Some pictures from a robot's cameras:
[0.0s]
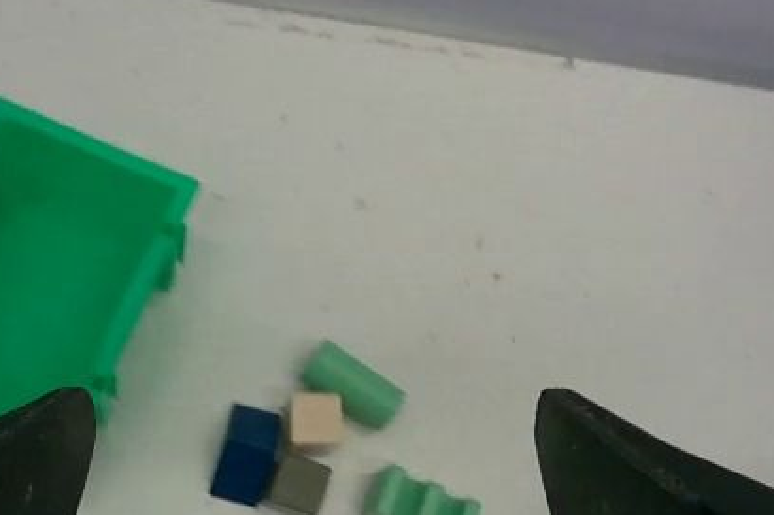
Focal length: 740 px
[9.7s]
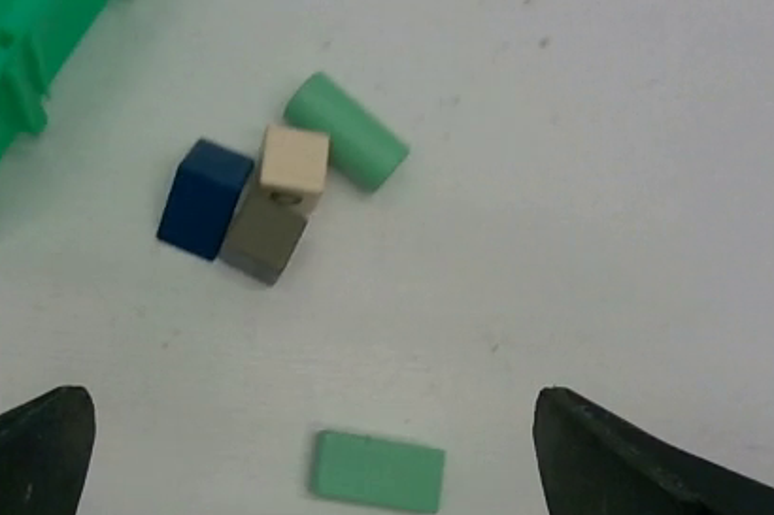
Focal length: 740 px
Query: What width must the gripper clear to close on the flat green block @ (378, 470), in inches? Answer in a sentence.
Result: The flat green block @ (378, 470) is approximately 1.2 inches in width.
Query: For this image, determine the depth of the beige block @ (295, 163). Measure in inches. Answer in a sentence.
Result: The camera's distance to the beige block @ (295, 163) comes out to 13.1 inches.
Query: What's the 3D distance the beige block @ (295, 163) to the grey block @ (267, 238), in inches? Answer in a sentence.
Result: The real-world distance between the beige block @ (295, 163) and the grey block @ (267, 238) is approximately 1.5 inches.
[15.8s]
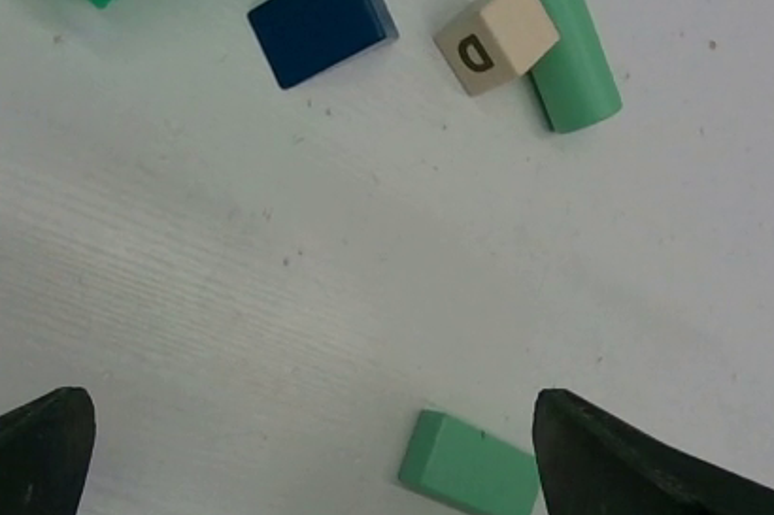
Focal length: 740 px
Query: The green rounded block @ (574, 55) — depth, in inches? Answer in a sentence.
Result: Relative to the camera, the green rounded block @ (574, 55) sits at a depth of 11.5 inches.
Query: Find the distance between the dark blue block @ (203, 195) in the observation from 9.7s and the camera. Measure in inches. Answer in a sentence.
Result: In camera coordinates, the dark blue block @ (203, 195) in the observation from 9.7s has a depth of 12.8 inches.
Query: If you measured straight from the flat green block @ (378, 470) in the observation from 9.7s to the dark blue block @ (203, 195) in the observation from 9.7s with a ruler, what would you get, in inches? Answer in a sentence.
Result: The flat green block @ (378, 470) in the observation from 9.7s and the dark blue block @ (203, 195) in the observation from 9.7s sit about 5.7 inches from each other.
